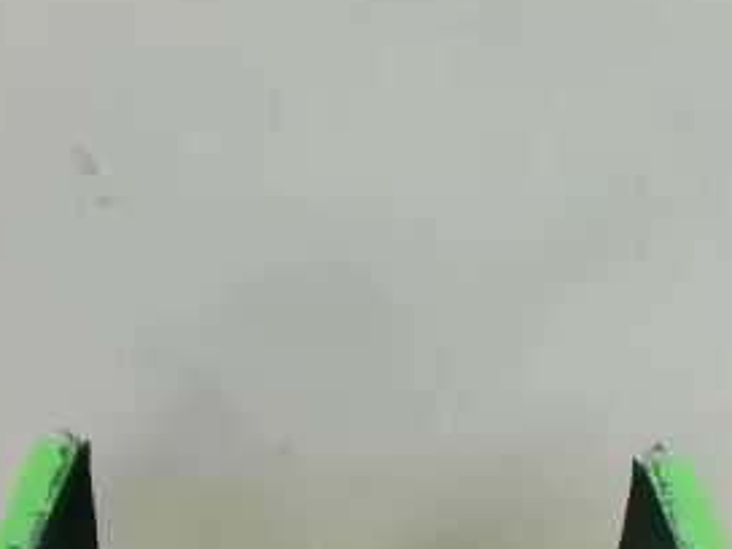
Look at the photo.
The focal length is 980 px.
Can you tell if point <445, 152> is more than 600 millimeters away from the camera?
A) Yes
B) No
B) No
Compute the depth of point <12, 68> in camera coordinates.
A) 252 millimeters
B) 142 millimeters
A) 252 millimeters
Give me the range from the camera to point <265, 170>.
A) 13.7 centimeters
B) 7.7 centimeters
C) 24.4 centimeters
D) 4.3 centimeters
C) 24.4 centimeters
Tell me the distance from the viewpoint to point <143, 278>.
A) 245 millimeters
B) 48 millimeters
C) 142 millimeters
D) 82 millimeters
A) 245 millimeters
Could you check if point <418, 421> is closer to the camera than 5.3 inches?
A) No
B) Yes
A) No
